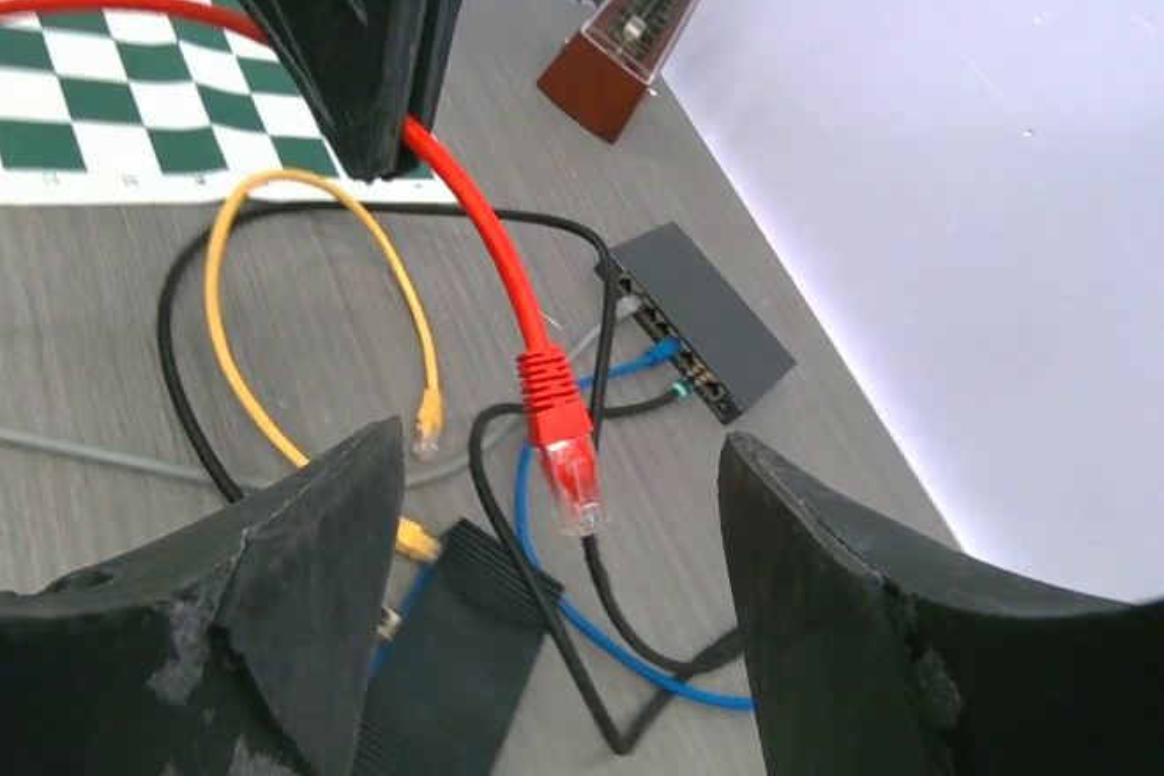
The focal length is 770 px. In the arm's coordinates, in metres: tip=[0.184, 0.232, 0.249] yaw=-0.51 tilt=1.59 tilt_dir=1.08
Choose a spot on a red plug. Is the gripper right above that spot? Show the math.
Red plug: pixel (557, 418)
Going straight down, the gripper lands at: (249, 726)
Gap right in the image ≈ 0.009 m
Gap up in the image ≈ 0.017 m
Image right, in the arm's axes = (cos(yaw), sin(yaw)) = (cos(-0.51), sin(-0.51)) = (0.873, -0.488)
Image up, in the arm's axes = (-sin(yaw), cos(yaw)) = (0.488, 0.873)
Move = gap right × image right + gap up × image up = 0.009 × (0.873, -0.488) + 0.017 × (0.488, 0.873) = (0.016, 0.010) m
Target = tip + move = (0.184, 0.232) + (0.016, 0.010) = (0.200, 0.242) m
Distance to move = √(0.016² + 0.010²) = 0.019 m
Lined up (within 0.02 m)? 0.019 < 0.02, so yes
